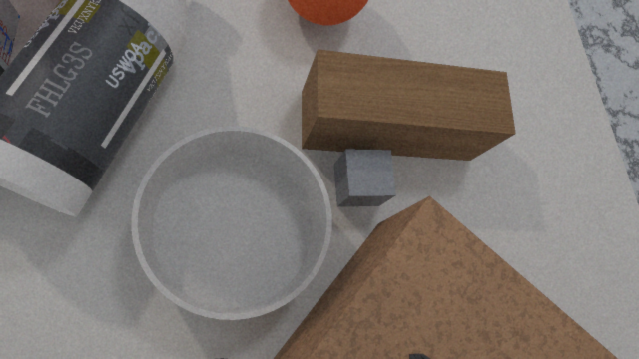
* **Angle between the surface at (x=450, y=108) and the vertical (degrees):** 90
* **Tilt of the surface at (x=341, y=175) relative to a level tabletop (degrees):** 90
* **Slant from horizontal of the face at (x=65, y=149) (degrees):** 43
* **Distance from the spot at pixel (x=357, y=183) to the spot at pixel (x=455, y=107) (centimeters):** 7.6
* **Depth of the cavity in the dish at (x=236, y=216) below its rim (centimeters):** 3.0
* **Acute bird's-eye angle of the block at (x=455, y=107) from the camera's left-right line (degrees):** 0
